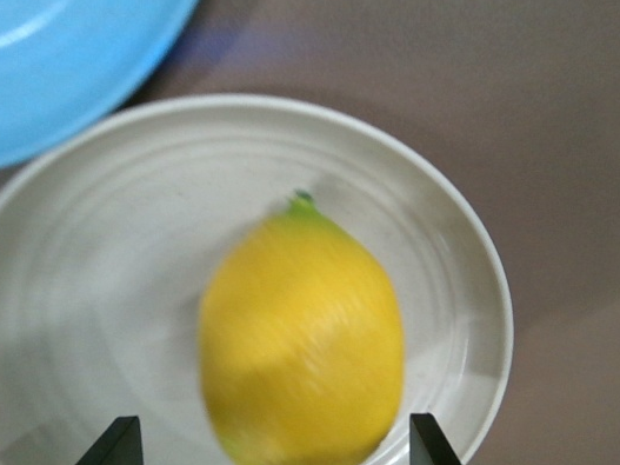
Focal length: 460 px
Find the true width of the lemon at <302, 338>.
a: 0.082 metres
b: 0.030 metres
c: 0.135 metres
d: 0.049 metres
a
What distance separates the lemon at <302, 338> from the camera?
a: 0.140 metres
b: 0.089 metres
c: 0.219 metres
a
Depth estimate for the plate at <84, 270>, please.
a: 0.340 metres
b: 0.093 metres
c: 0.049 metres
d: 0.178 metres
d
